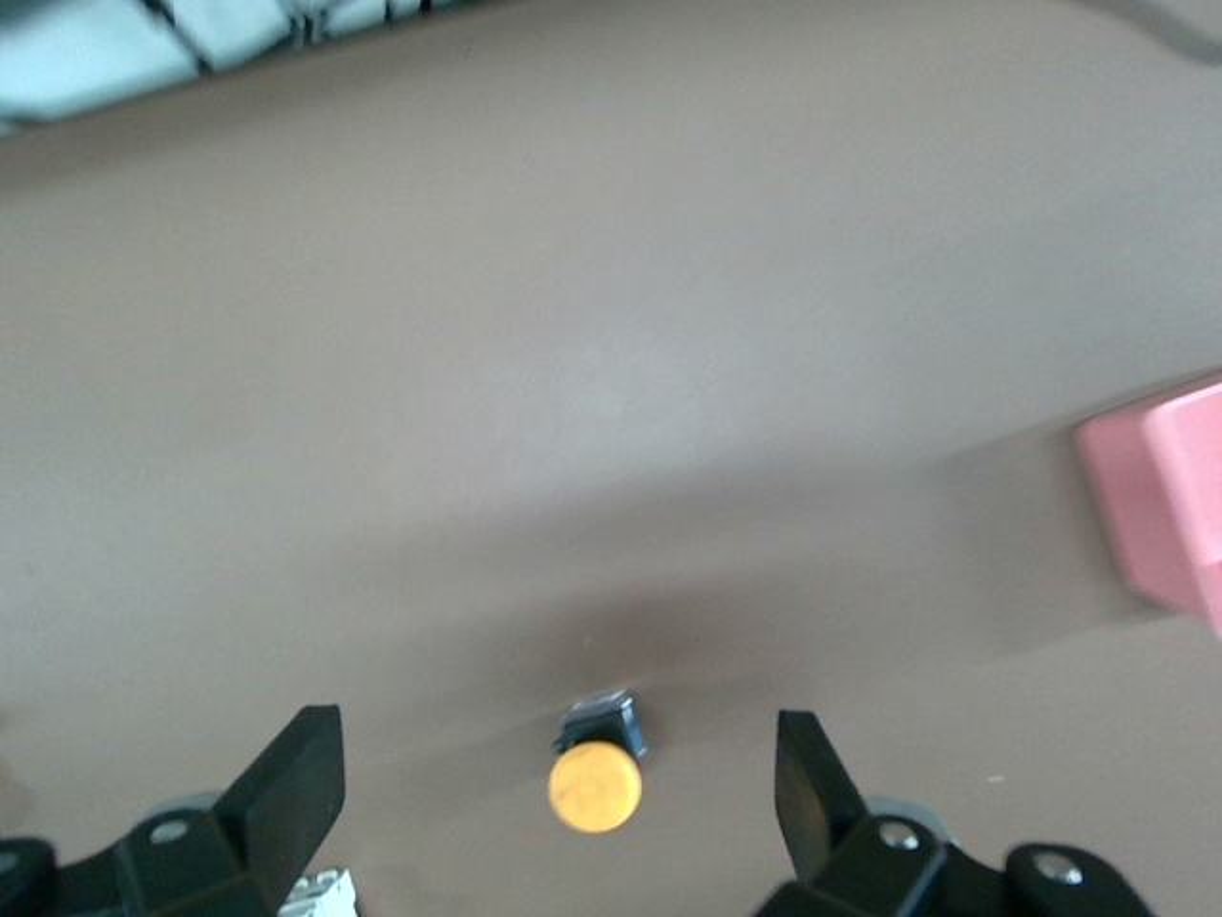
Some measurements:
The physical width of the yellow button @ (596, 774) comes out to 4.0 centimetres.
